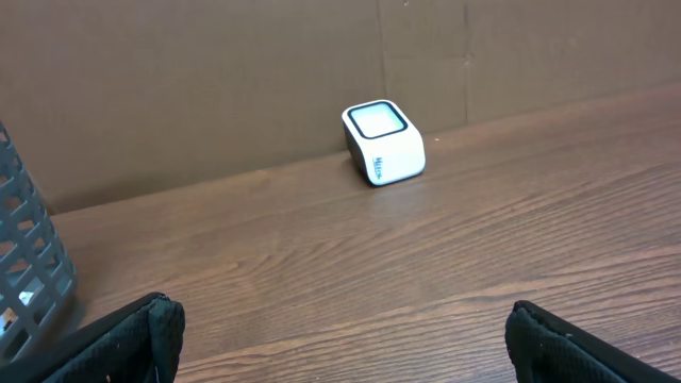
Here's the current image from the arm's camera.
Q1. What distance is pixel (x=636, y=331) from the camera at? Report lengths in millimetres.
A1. 252

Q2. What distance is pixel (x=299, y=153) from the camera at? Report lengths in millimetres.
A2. 638

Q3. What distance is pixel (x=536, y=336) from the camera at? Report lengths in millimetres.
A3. 82

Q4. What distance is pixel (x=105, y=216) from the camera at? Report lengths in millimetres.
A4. 568

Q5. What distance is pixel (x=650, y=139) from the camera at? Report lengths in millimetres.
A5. 484

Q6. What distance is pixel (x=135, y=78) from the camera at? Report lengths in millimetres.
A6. 550

